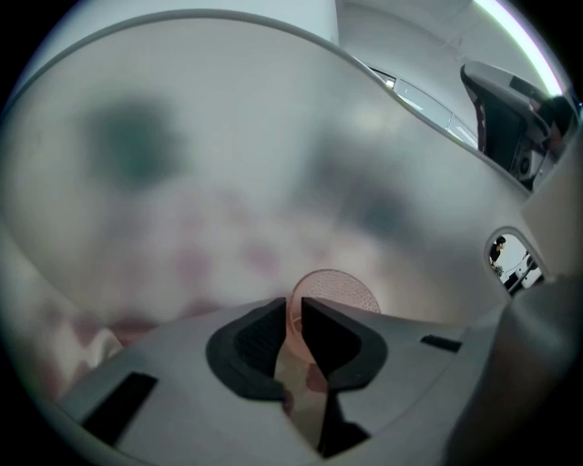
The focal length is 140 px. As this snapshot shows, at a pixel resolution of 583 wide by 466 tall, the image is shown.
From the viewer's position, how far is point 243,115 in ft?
0.934

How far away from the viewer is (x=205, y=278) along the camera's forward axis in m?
0.206

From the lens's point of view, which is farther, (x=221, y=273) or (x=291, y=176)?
(x=291, y=176)

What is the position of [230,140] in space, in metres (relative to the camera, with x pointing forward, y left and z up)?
(0.283, 0.148, 0.232)

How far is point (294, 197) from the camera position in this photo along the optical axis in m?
0.324

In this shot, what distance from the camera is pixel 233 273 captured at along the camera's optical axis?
22.8 centimetres

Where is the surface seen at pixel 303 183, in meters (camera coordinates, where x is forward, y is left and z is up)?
(0.330, -0.032, 0.129)

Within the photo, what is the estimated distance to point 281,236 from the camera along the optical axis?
0.957 feet

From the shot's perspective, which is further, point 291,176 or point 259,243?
point 291,176

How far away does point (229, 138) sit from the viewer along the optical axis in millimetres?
282

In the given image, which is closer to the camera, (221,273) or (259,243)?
(221,273)

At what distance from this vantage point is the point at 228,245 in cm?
24.3

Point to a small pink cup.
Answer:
(342, 289)

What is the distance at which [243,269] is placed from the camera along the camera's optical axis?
0.776 feet

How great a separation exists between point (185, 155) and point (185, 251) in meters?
0.237

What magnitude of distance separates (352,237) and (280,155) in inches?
11.19

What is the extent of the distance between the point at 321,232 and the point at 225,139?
1.092 ft

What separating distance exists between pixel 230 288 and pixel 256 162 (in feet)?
0.913
